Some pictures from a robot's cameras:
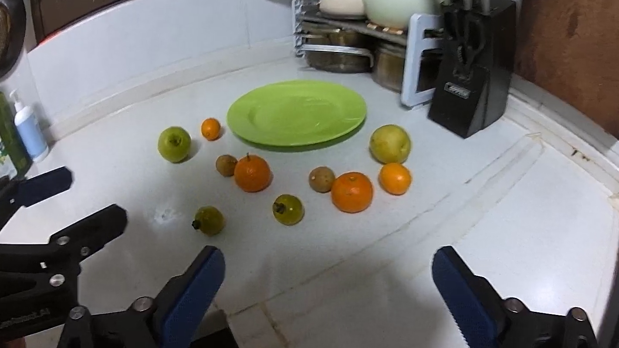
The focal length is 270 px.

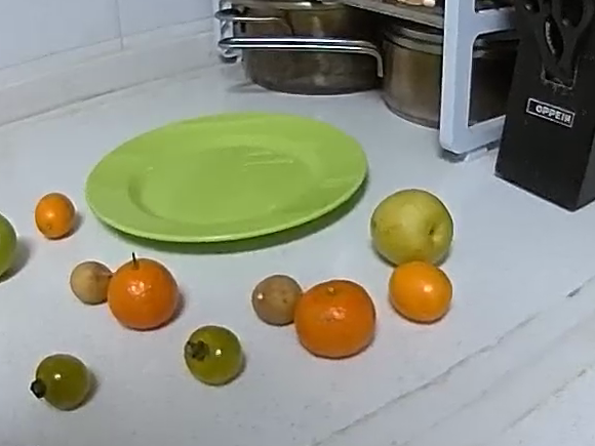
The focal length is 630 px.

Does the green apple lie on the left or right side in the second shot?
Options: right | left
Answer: right
